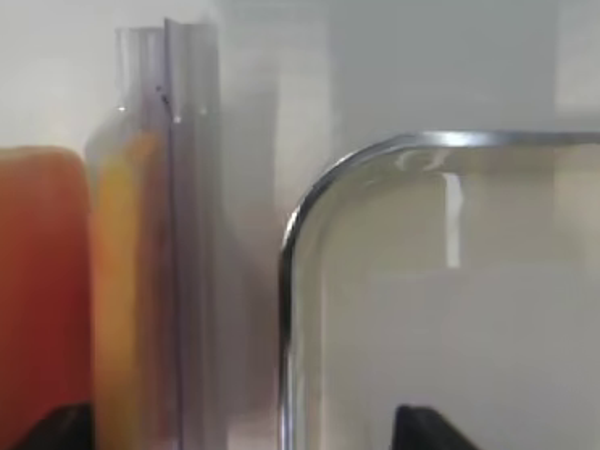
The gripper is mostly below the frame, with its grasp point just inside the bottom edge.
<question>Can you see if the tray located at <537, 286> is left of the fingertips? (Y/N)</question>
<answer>N</answer>
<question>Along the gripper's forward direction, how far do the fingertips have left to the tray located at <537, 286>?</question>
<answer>7.2 cm</answer>
